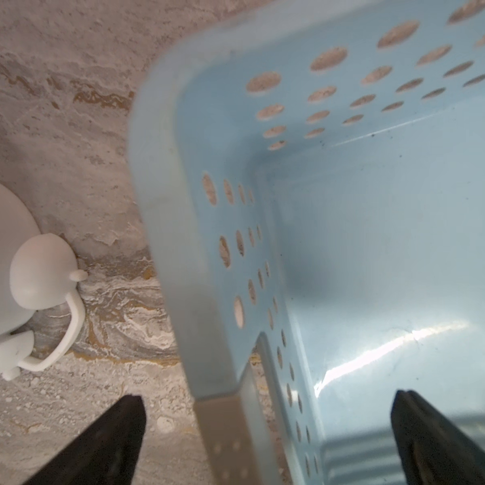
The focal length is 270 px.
What offset, measured in the gripper's frame, separates the fingertips from the light blue basket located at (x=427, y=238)?
a: right: 74 millimetres; down: 35 millimetres; forward: 52 millimetres
b: left: 74 millimetres; down: 35 millimetres; forward: 52 millimetres
c: right: 74 millimetres; up: 35 millimetres; forward: 52 millimetres
d: left: 74 millimetres; up: 35 millimetres; forward: 52 millimetres
Answer:
c: right: 74 millimetres; up: 35 millimetres; forward: 52 millimetres
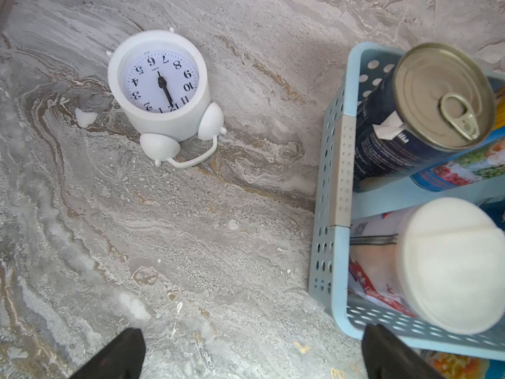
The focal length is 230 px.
What offset, measured in the gripper's frame, separates the fingertips from the white-lidded can?
a: left: 92 millimetres; up: 7 millimetres; forward: 30 millimetres
b: right: 92 millimetres; up: 7 millimetres; forward: 30 millimetres
Answer:
b: right: 92 millimetres; up: 7 millimetres; forward: 30 millimetres
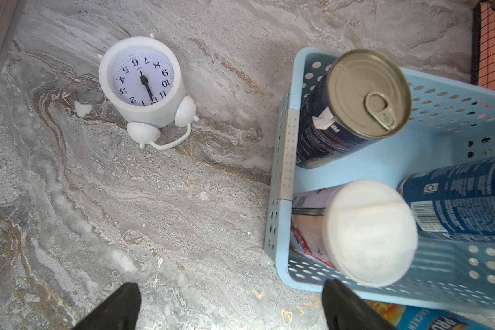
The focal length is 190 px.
What offset, measured in the gripper's frame, separates the fingertips from the white-lidded can?
a: right: 78 millimetres; up: 5 millimetres; forward: 36 millimetres
b: left: 78 millimetres; up: 5 millimetres; forward: 36 millimetres
Answer:
a: right: 78 millimetres; up: 5 millimetres; forward: 36 millimetres
